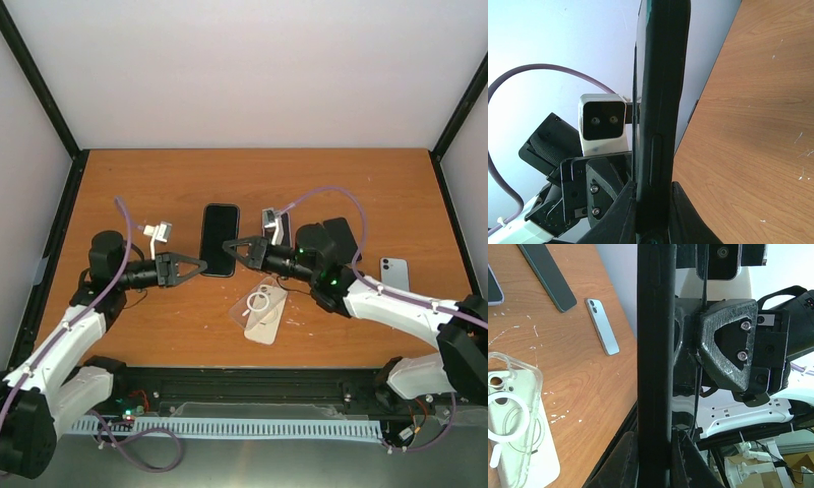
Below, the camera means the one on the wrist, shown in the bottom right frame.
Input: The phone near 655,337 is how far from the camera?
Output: 7.5 cm
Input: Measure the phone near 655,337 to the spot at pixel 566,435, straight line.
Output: 33.4 cm
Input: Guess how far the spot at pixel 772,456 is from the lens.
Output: 80.3 cm
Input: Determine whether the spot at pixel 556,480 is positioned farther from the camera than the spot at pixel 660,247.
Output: yes
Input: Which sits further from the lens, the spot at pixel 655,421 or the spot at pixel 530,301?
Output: the spot at pixel 530,301
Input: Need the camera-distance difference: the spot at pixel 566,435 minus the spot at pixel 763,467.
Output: -97.6 cm
